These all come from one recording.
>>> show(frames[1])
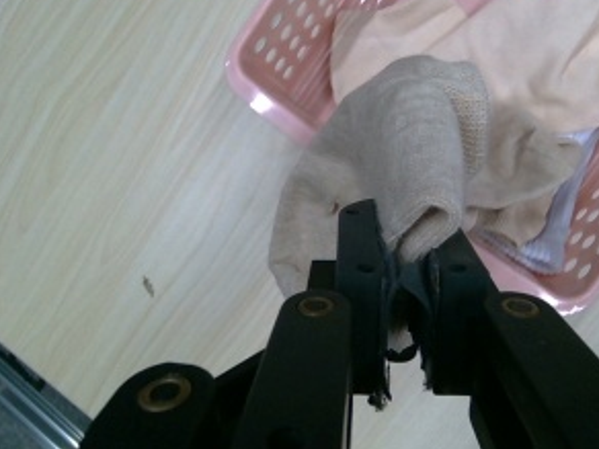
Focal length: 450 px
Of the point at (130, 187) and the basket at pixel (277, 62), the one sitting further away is the point at (130, 187).
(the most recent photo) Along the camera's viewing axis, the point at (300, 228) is 15.2 centimeters out.
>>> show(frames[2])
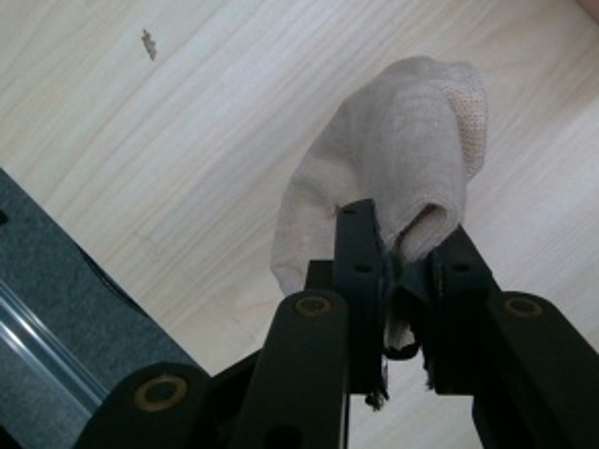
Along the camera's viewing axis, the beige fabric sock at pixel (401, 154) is 9.5 centimeters out.
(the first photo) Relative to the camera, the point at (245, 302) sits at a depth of 32.1 centimeters.
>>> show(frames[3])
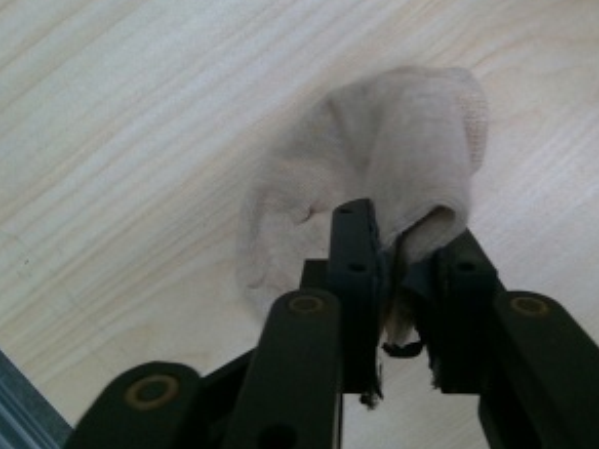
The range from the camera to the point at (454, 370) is 7.8 centimeters.
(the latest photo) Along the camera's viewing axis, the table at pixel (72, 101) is 16.1 centimeters out.
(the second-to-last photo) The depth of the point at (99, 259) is 27.2 centimeters.
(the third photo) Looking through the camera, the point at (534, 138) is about 14.4 centimeters away.
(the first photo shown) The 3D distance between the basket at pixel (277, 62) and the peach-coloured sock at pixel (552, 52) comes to 15.4 centimeters.
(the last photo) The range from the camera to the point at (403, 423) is 16.7 centimeters.
